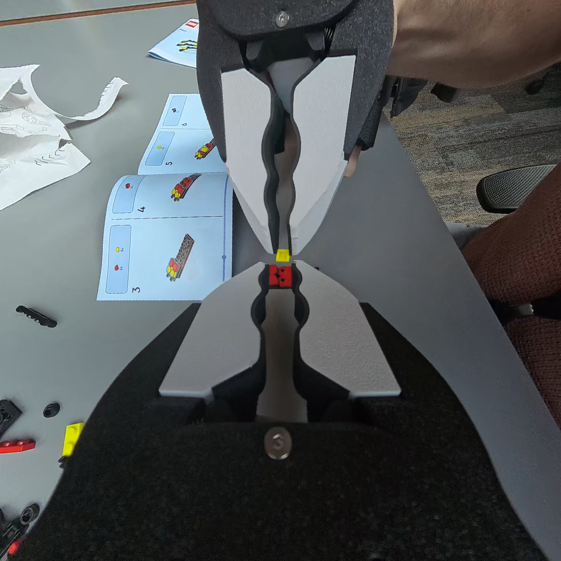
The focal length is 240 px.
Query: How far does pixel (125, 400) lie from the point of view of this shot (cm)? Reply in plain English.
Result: The z-distance from the camera to pixel (125, 400) is 6.1 cm.
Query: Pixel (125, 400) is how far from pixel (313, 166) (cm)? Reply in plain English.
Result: distance from pixel (313, 166) to pixel (125, 400) is roughly 11.8 cm
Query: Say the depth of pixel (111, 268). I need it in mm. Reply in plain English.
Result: Measured from the camera, pixel (111, 268) is 184 mm away.
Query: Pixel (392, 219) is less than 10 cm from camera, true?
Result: nope
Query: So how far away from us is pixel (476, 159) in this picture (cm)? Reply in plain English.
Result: The range from the camera to pixel (476, 159) is 119.9 cm.
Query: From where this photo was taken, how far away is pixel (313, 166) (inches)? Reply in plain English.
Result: The estimated depth of pixel (313, 166) from the camera is 4.6 in.
